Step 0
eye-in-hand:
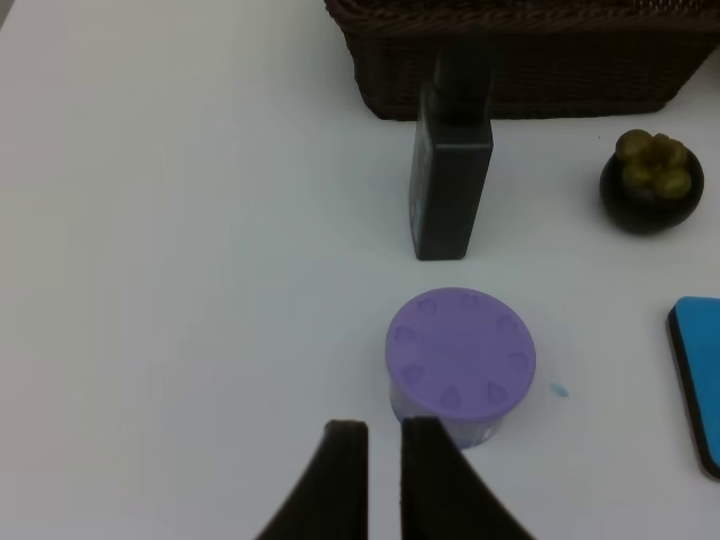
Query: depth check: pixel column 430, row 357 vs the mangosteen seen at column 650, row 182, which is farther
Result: mangosteen seen at column 650, row 182
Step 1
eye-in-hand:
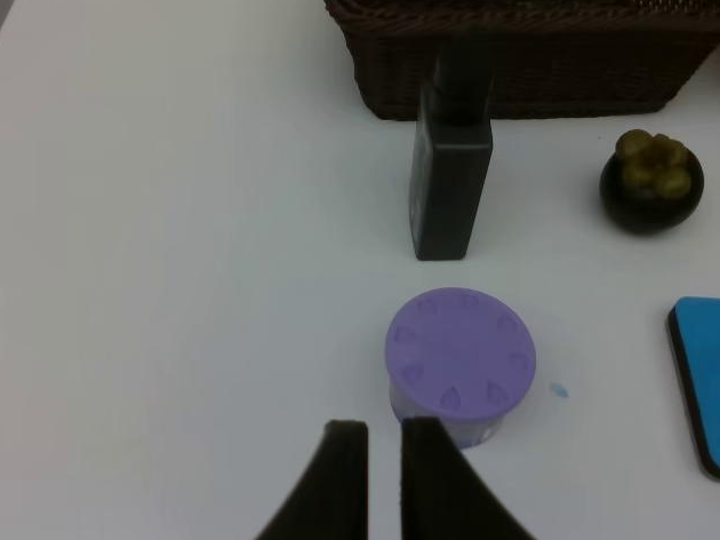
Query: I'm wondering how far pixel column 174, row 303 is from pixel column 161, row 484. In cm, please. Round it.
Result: 11
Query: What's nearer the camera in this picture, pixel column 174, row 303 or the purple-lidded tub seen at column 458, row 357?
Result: purple-lidded tub seen at column 458, row 357
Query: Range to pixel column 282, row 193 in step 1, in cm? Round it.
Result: 48
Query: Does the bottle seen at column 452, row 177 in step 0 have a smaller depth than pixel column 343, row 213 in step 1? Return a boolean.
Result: true
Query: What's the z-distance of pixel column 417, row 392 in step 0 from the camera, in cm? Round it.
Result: 34
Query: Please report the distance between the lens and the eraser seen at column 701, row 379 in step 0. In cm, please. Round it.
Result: 39
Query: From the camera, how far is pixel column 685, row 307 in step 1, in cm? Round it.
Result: 42
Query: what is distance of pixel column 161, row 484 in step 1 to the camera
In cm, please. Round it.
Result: 36
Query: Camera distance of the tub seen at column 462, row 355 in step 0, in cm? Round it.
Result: 35
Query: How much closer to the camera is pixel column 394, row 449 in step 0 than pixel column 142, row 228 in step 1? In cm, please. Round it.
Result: 9
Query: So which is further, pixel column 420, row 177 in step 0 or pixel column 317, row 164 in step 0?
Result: pixel column 317, row 164 in step 0
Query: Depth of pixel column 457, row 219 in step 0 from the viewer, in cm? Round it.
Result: 41
